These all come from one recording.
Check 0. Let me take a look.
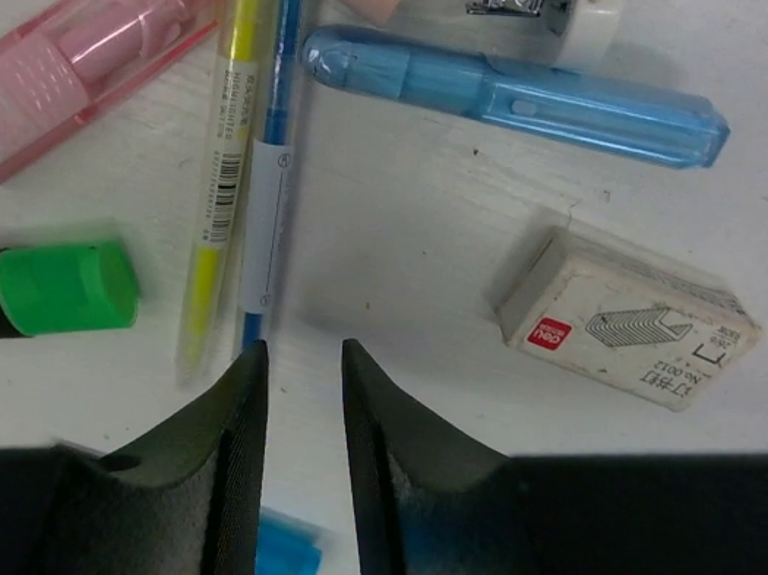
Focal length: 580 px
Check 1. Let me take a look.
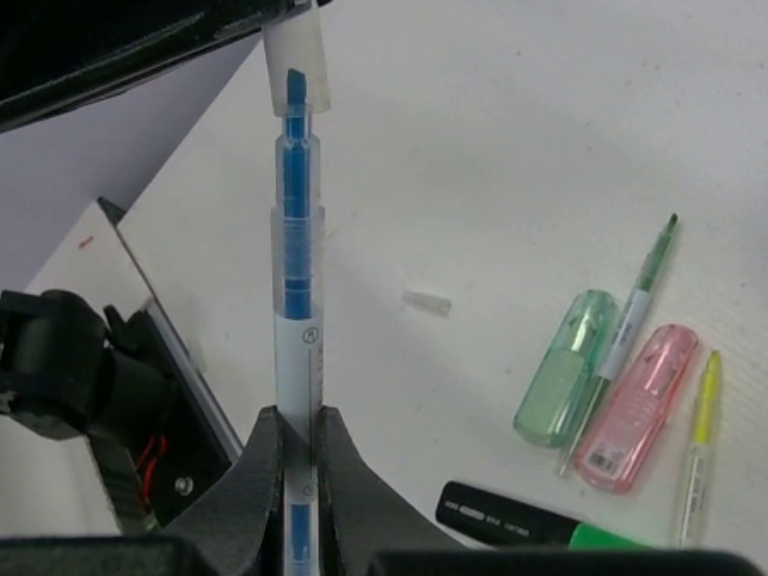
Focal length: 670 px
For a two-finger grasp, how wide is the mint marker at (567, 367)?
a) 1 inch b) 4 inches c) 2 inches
a
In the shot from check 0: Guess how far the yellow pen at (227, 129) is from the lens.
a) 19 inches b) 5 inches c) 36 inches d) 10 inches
b
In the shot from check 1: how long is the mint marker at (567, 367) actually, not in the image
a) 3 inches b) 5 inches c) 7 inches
a
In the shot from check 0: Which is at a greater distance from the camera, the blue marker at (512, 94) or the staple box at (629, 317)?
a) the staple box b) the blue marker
a
